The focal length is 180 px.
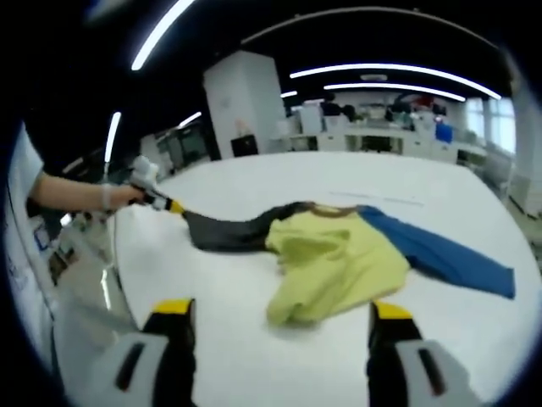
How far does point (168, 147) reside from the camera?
4429mm

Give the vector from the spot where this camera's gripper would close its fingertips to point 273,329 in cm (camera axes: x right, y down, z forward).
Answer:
(-1.7, 9.1, 7.5)

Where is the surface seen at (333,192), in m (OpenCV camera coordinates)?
(0.168, -0.081, 0.526)

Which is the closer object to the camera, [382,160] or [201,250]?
[201,250]

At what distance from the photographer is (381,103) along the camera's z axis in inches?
174.66

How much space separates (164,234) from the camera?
0.50m

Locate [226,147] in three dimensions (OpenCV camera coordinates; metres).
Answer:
(-0.922, -1.253, 2.890)

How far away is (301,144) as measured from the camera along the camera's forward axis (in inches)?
128.11

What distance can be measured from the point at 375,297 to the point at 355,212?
21.9 centimetres

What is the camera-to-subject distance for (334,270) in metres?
0.23

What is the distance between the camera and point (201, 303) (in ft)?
0.84

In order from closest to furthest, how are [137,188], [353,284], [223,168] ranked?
[353,284]
[137,188]
[223,168]

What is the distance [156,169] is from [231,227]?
266 millimetres

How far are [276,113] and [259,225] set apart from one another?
3.05m

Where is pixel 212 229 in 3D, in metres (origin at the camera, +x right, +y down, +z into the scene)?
(-0.178, 0.029, 0.453)

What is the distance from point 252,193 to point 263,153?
231.8cm

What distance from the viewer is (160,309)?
7.8 cm

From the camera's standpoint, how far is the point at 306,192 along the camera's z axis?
55.9 centimetres

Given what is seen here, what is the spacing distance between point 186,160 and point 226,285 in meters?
5.58

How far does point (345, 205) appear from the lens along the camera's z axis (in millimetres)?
442

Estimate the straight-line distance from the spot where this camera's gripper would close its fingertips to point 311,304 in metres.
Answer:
0.08

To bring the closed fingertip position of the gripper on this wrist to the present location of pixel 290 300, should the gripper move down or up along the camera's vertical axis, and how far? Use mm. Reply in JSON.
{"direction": "down", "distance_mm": 37}

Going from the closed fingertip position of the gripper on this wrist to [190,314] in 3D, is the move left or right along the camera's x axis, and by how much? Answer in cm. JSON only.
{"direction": "left", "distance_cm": 6.3}

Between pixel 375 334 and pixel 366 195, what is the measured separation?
469mm

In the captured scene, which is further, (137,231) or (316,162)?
(316,162)

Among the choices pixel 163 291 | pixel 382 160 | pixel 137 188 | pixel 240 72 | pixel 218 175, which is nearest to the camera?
pixel 163 291

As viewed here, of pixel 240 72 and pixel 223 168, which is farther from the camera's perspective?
pixel 240 72
